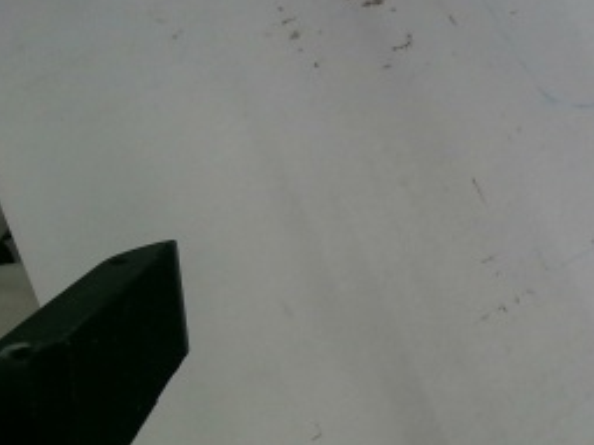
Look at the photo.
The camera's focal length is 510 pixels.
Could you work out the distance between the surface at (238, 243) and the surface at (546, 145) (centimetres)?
Approx. 18.5 cm.
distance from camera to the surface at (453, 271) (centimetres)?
Approx. 26.9 cm.
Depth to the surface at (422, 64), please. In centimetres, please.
Approx. 29.5 cm.
